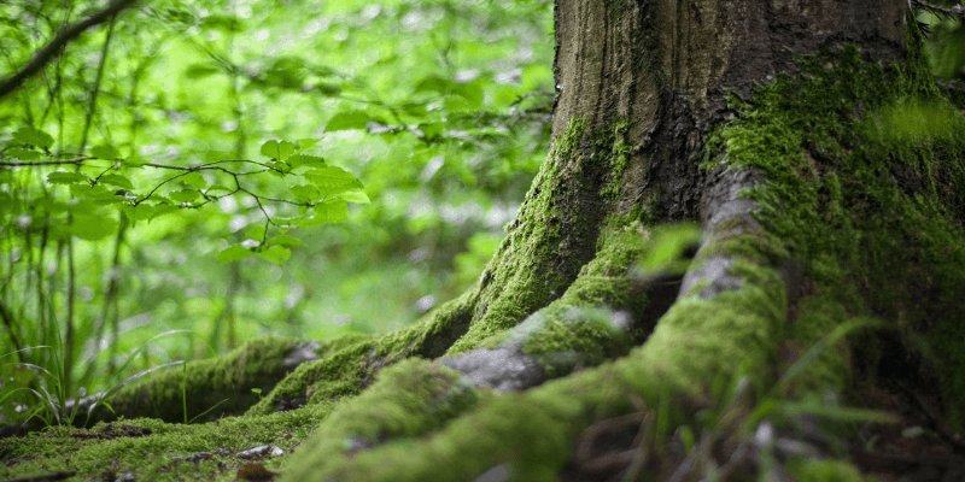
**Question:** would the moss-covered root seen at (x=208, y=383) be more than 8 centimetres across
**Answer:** Yes

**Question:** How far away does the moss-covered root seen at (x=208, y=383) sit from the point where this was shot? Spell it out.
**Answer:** One hundred sixteen centimetres

